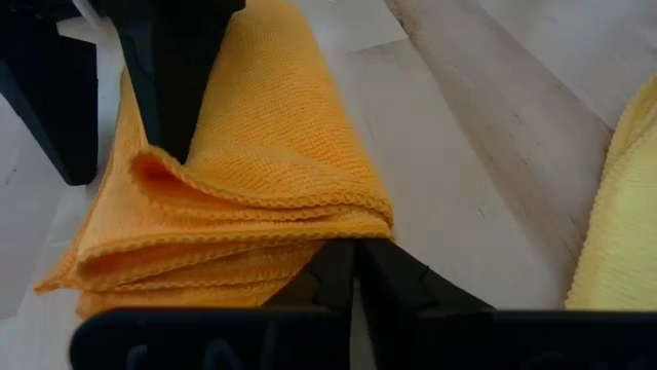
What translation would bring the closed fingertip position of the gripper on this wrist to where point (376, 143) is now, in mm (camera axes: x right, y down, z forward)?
(8, -37, 24)

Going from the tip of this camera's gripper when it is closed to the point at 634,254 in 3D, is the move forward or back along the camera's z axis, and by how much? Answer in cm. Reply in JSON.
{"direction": "back", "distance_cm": 2.4}

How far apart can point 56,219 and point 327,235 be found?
0.363 feet

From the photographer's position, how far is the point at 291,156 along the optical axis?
0.337 ft

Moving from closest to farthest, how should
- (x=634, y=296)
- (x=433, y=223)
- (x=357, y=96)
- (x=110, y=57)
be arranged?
(x=634, y=296)
(x=433, y=223)
(x=357, y=96)
(x=110, y=57)

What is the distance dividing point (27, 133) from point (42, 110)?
0.138 feet

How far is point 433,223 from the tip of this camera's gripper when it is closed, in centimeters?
2.5

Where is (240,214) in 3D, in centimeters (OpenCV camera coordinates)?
(-2.5, 0.7, 9.3)

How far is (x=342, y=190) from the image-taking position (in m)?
0.094

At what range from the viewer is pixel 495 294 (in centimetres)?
9.5

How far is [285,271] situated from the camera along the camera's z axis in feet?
0.322

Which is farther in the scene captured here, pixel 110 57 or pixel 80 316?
pixel 110 57

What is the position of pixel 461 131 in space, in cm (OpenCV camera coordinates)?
(5.2, -2.3, 13.2)

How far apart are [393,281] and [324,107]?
0.228 ft

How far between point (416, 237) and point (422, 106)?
2.46 inches

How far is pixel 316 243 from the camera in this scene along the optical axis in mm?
96

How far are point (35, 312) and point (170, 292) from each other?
0.051 m

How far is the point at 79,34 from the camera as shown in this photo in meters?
0.205

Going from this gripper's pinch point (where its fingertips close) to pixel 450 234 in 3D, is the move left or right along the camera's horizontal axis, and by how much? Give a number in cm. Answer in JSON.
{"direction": "right", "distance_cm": 2.9}

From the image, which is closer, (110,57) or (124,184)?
(124,184)

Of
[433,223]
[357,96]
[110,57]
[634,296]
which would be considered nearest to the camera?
[634,296]

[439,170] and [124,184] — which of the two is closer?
[124,184]

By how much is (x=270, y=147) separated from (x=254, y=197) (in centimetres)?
2.1

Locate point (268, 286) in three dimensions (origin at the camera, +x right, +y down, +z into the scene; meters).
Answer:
(-0.019, 0.029, 0.099)

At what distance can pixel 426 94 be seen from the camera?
146mm

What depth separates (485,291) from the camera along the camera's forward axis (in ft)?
0.315

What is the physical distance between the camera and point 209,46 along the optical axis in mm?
118
